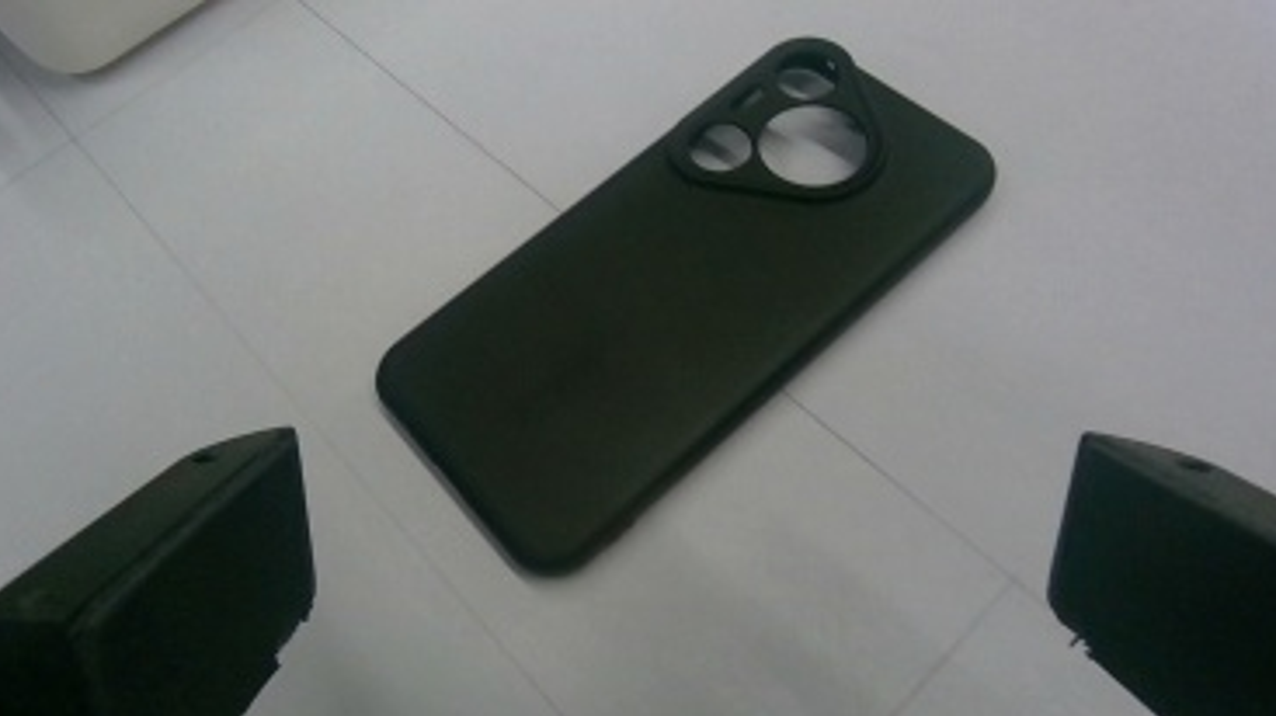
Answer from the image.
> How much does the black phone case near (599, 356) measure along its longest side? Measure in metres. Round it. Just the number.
0.16
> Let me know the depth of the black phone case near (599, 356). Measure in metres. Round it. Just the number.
0.19
